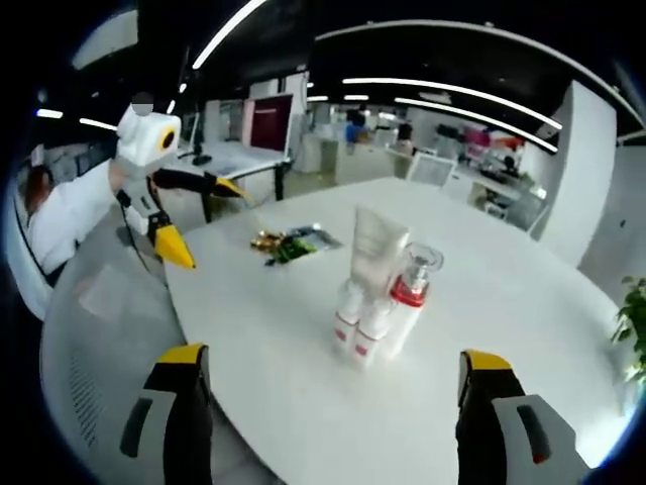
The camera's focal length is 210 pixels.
Distance from the spot at pixel (462, 142) to the spot at pixel (388, 299)? Report lengths in centimetres. Reply in plain English. The segment joining the spot at pixel (388, 299) and the spot at pixel (462, 142) has a length of 494.4 centimetres.
The spot at pixel (496, 270) — depth? Report lengths in centimetres. Reply in plain English. The camera's distance to the spot at pixel (496, 270) comes out to 46.7 centimetres.
Of the spot at pixel (388, 299) and the spot at pixel (466, 261), which is a longer way from the camera? Reply in plain English. In terms of distance to the camera, between the spot at pixel (388, 299) and the spot at pixel (466, 261) the larger belongs to the spot at pixel (466, 261).
Which one is more in the foreground, the spot at pixel (428, 197) or the spot at pixel (462, 142)? Reply in plain English. Weighing the spot at pixel (428, 197) against the spot at pixel (462, 142) for camera distance, the nearer is the spot at pixel (428, 197).
Depth estimate for the spot at pixel (323, 156), please. Report lengths in centimetres. Reply in plain English. The spot at pixel (323, 156) is at a depth of 339.6 centimetres.
Along the viewing direction, how far away is the spot at pixel (182, 262)? Report lengths in centimetres. Reply in plain English. The estimated depth of the spot at pixel (182, 262) from the camera is 15.8 centimetres.
What's the straight distance from the spot at pixel (182, 262) over to the spot at pixel (428, 197)? Report lengths in centimetres. Reply in plain English. A string stretched from the spot at pixel (182, 262) to the spot at pixel (428, 197) would measure 99.2 centimetres.
